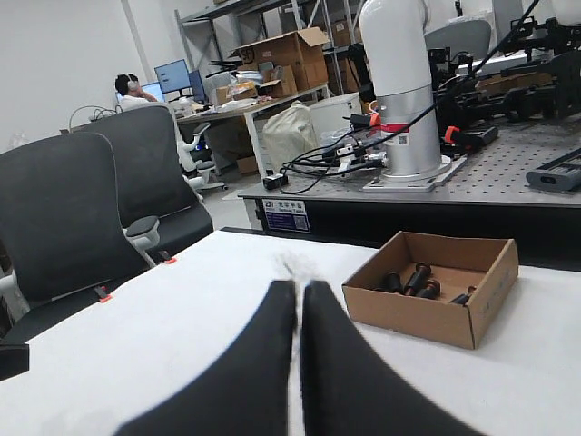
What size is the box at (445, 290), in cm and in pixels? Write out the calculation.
Physical span ≈ 17.9 cm
Edge pixels: (344, 284), (505, 295)
Apparent span = sqrt((505 - 344)^2 + (295 - 284)^2) = 161 px
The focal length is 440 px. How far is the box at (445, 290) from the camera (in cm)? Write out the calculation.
Distance from the camera = focal length * physical span / apparent span = 440 * 17.9 / 161 = 48.9 cm
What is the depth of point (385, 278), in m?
0.585
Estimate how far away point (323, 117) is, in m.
3.512
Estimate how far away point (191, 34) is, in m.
4.864
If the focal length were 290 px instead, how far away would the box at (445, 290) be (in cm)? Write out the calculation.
Distance from the camera = focal length * physical span / apparent span = 290 * 17.9 / 161 = 32.2 cm
